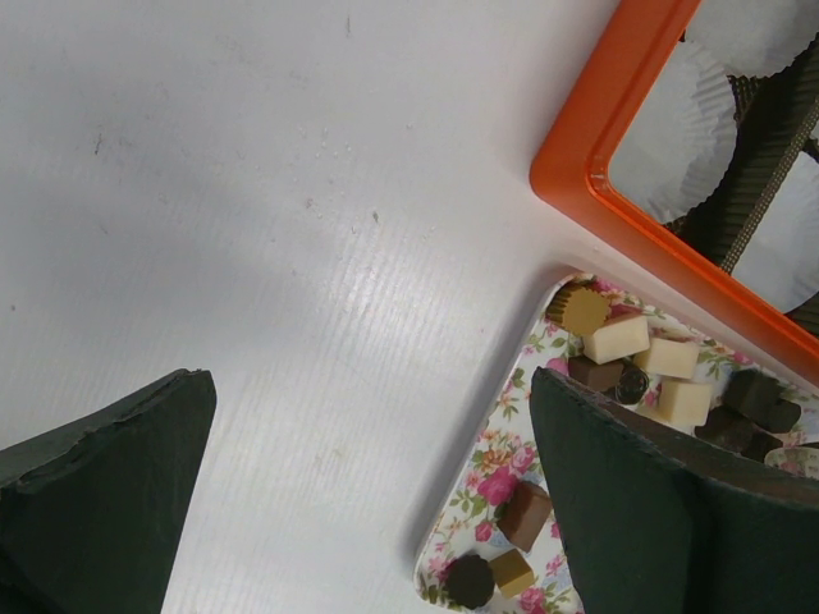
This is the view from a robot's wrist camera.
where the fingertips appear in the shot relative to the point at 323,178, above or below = below
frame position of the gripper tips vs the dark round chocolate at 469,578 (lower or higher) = higher
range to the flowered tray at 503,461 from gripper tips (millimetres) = 212
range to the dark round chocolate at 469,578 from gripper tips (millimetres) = 237
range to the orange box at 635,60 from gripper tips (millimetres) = 220
